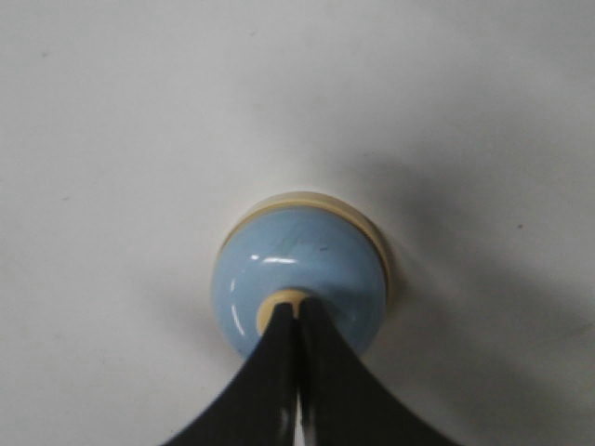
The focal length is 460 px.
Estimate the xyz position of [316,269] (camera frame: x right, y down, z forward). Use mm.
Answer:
(7, 17, 136)

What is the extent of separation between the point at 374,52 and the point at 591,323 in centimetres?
12.4

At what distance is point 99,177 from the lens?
174 mm

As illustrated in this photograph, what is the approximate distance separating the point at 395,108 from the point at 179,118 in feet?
0.252

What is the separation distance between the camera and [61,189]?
0.579 ft

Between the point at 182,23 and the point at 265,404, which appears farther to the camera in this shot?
the point at 182,23

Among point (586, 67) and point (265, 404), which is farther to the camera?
point (586, 67)

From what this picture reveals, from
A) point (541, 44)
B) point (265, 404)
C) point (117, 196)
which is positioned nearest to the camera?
point (265, 404)

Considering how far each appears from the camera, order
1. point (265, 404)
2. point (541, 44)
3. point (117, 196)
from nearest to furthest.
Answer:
point (265, 404)
point (541, 44)
point (117, 196)

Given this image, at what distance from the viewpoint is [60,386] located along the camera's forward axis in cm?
19.4

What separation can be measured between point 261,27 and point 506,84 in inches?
3.30

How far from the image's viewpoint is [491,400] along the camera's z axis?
0.576 feet

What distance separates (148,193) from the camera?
17.4 cm

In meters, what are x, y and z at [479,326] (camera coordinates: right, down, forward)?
(0.068, 0.042, 0.170)

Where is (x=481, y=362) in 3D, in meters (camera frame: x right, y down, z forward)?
(0.070, 0.056, 0.173)

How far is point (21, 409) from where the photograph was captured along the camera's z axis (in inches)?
7.79

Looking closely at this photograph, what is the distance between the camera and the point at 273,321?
10.1 centimetres

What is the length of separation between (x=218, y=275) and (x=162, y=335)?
55 millimetres

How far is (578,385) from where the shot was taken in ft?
0.559

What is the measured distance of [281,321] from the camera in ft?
0.330

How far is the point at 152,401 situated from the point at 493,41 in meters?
0.186

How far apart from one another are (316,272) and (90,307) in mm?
103

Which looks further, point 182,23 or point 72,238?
point 72,238
